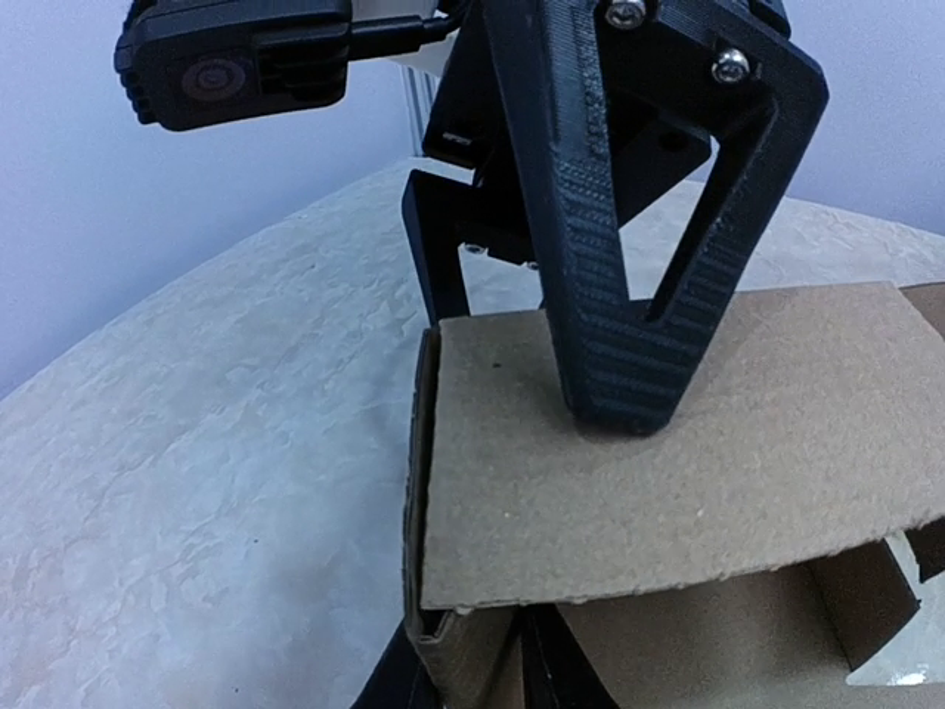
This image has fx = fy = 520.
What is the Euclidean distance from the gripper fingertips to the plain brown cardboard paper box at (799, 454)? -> Roughly 2.6 in.
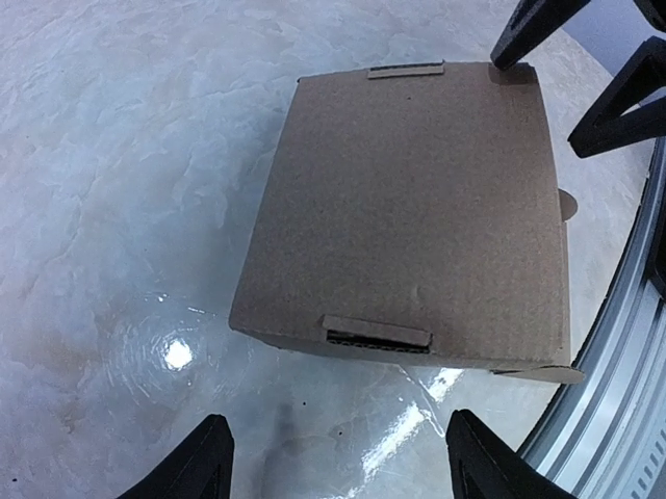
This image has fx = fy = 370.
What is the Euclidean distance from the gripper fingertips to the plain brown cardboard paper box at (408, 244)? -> Roughly 2.3 in.
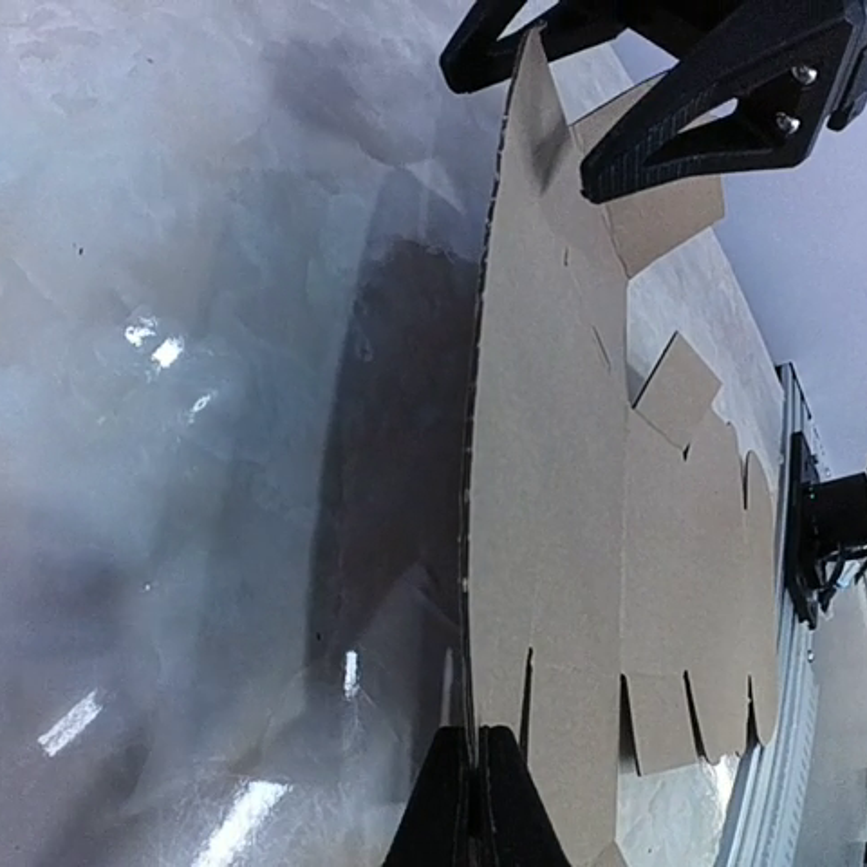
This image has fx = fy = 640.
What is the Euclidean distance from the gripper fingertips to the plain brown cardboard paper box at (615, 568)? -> Roughly 5.6 in.
